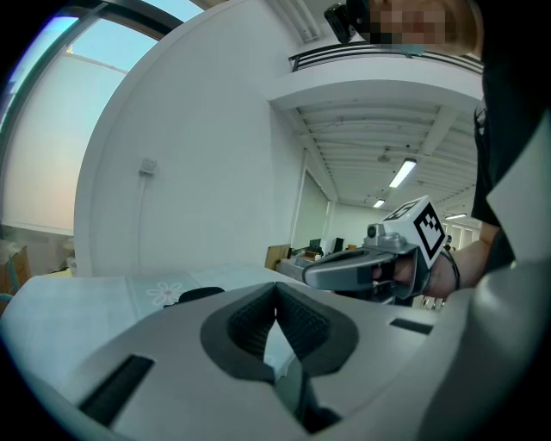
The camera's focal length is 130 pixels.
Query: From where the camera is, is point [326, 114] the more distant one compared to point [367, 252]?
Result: Yes.
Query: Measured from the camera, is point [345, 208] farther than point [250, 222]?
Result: Yes.
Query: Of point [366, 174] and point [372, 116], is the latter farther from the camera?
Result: No.
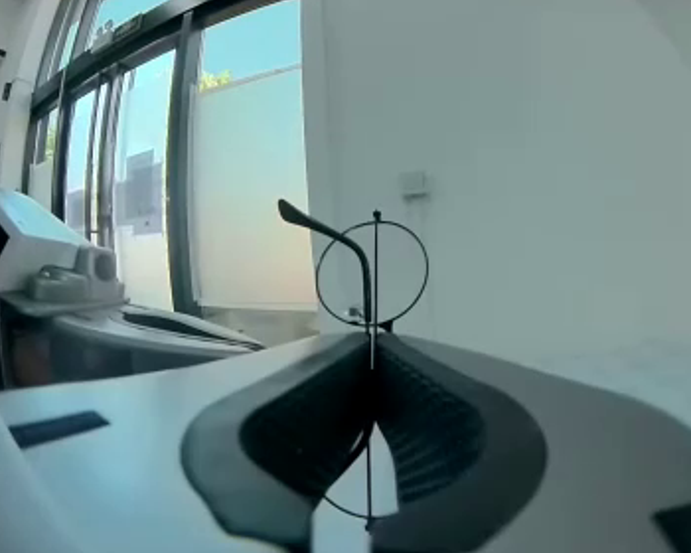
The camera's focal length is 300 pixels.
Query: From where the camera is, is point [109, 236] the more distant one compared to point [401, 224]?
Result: Yes.
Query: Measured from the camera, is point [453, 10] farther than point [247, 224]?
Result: No.
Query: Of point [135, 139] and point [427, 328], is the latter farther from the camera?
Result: No.
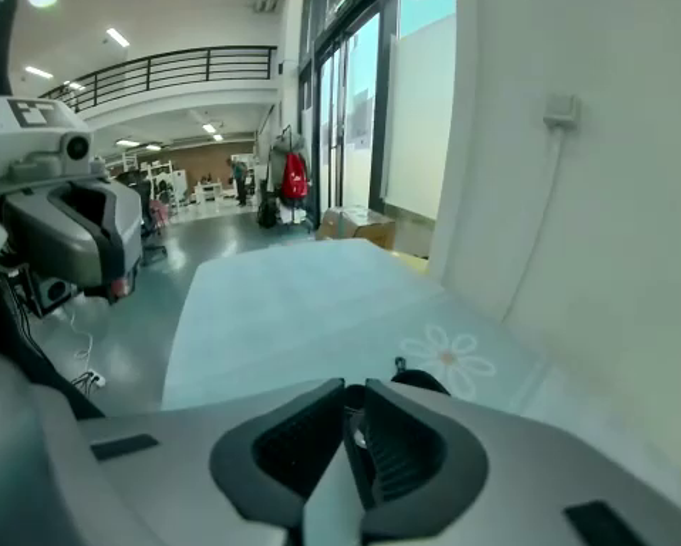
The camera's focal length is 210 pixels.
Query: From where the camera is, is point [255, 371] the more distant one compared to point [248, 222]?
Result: No.
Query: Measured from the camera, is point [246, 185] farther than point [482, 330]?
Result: Yes.
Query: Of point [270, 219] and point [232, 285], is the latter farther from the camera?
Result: No.
